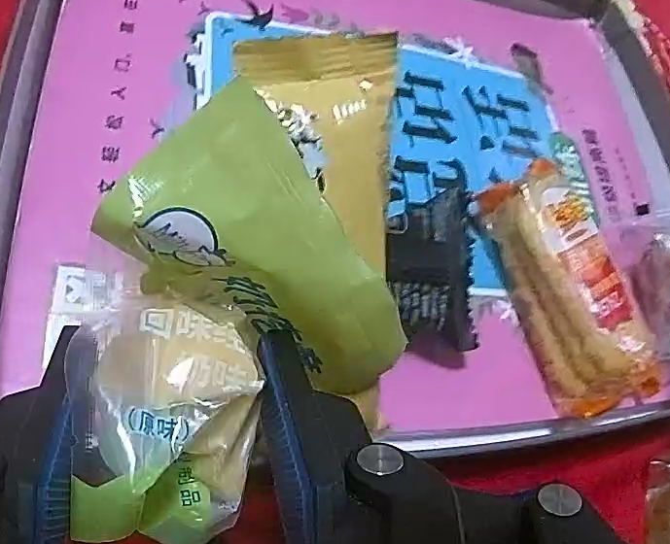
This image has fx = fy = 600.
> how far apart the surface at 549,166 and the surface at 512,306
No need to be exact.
roughly 0.06 m
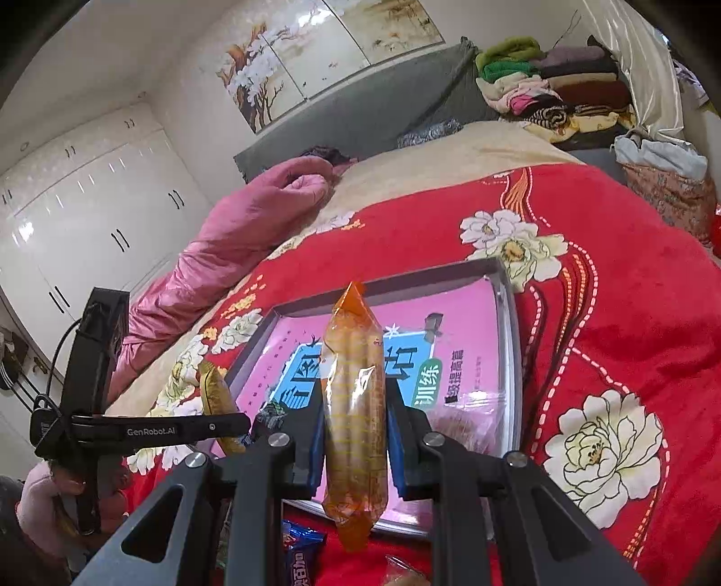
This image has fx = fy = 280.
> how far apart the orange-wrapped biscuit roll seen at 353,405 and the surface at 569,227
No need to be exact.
roughly 0.32 m
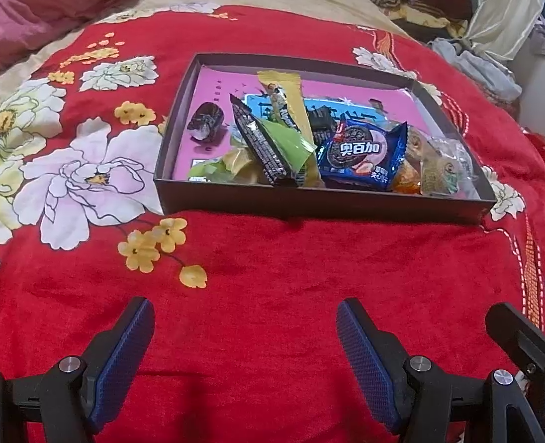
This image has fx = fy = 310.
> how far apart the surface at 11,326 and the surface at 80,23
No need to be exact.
roughly 0.77 m
